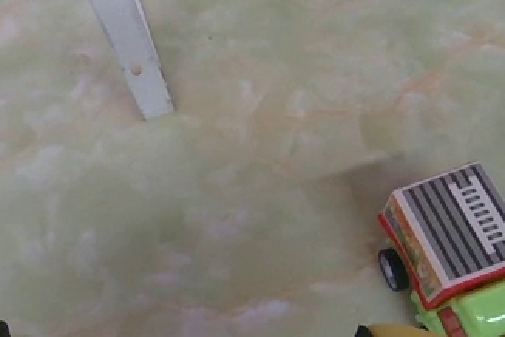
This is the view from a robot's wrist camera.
**The striped-top car at (460,251) — depth? Measure in m.**
0.154 metres

**Should the jaws be shifted right to match up with the striped-top car at (460,251)? True or false?**
True

